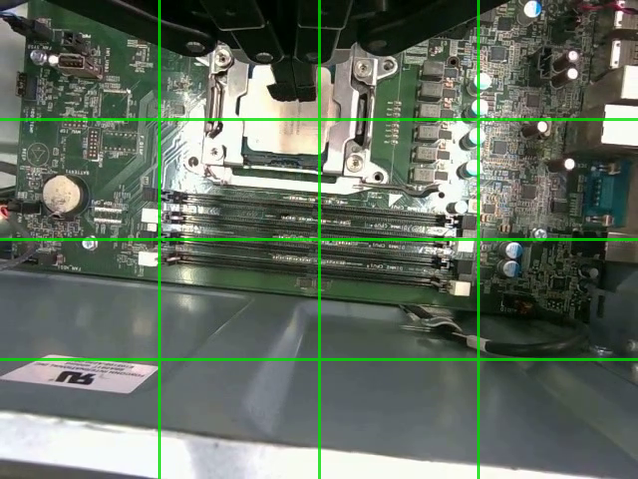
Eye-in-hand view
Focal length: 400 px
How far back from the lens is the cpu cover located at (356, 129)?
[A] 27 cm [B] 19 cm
[B] 19 cm
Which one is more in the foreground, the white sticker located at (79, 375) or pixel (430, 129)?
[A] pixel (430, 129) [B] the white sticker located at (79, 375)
[B] the white sticker located at (79, 375)
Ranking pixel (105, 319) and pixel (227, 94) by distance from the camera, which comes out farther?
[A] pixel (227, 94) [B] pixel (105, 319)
[A] pixel (227, 94)
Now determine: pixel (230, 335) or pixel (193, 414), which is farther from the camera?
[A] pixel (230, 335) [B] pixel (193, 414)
[A] pixel (230, 335)
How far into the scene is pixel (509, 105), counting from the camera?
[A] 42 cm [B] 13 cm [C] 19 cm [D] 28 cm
[C] 19 cm
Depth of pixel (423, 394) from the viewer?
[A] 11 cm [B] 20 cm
[A] 11 cm
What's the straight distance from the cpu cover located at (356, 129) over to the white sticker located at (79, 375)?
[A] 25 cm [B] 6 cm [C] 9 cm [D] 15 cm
[D] 15 cm
